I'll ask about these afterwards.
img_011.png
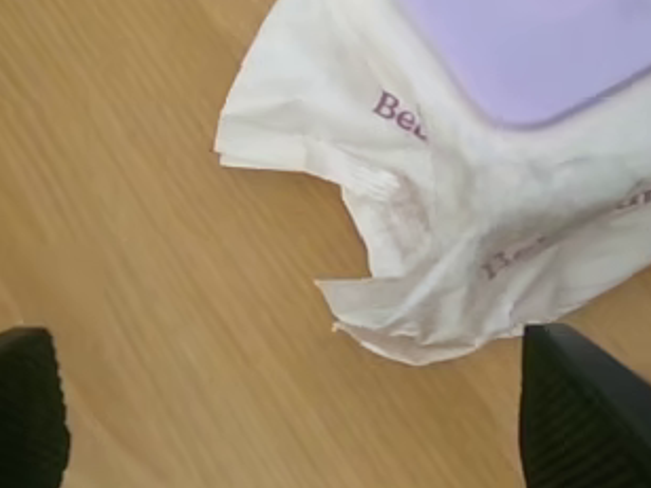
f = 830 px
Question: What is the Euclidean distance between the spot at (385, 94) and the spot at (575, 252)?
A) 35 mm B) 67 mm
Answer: B)

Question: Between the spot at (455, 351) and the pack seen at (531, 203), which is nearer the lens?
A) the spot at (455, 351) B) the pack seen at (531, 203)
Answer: B)

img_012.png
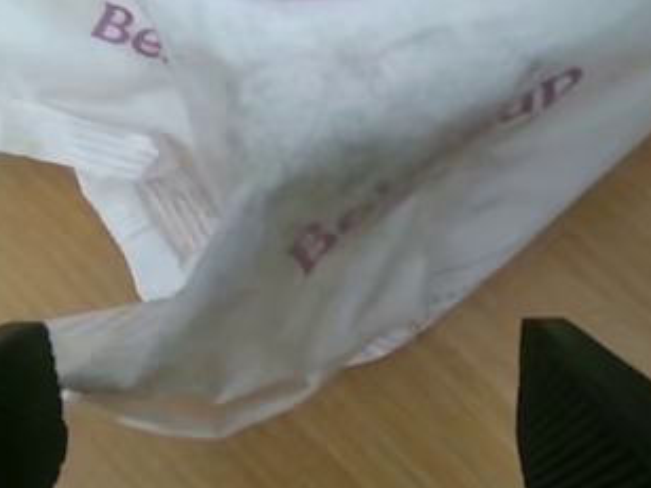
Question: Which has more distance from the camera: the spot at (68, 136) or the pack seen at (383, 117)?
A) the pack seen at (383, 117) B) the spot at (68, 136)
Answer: B)

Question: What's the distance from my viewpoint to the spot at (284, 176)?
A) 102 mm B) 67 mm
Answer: A)

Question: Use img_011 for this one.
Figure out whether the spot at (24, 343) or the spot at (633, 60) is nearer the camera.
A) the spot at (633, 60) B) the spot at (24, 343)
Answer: B)

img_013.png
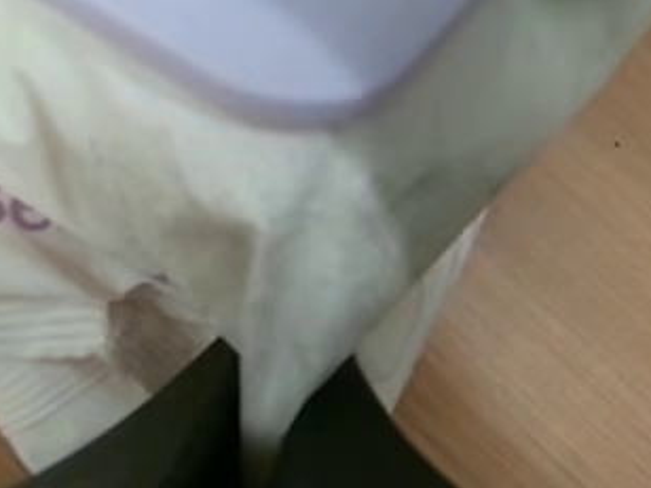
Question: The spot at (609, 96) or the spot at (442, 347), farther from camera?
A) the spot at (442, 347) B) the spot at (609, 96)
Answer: B)

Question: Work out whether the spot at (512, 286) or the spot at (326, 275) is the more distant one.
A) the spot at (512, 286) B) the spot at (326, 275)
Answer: A)

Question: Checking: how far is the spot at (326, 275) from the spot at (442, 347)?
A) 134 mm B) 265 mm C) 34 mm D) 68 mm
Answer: D)

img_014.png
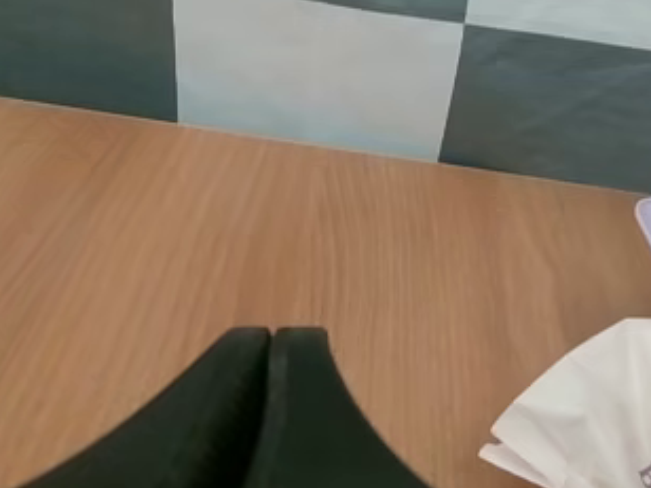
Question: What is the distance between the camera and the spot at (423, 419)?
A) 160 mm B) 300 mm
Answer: B)

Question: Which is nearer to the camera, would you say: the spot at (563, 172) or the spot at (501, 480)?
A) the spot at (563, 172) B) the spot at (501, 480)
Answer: B)

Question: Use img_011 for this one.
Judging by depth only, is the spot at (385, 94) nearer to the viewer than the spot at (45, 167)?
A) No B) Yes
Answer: B)

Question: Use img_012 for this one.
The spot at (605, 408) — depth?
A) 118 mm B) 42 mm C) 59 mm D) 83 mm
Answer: D)

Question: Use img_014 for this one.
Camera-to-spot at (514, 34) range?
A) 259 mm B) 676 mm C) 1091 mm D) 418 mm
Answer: D)

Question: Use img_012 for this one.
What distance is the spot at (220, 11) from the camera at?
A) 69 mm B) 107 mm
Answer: B)

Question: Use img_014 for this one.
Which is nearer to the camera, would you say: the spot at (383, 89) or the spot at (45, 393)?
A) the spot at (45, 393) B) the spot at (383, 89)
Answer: A)

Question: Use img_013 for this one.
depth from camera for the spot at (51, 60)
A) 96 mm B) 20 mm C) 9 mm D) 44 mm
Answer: A)

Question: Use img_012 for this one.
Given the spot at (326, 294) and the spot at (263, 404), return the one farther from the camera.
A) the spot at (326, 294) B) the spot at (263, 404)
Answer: B)

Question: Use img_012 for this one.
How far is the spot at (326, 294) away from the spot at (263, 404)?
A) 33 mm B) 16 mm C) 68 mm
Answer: A)

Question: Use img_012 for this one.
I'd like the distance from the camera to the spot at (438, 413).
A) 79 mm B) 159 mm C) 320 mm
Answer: B)

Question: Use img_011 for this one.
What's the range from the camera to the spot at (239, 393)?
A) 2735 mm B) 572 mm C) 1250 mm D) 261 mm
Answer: D)

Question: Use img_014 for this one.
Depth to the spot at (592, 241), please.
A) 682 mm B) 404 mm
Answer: B)

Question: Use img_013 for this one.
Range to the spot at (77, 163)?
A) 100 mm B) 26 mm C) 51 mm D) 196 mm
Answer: A)

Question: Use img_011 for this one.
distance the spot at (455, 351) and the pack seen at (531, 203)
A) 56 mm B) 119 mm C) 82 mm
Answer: A)

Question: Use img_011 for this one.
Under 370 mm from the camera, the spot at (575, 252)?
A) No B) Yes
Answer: B)

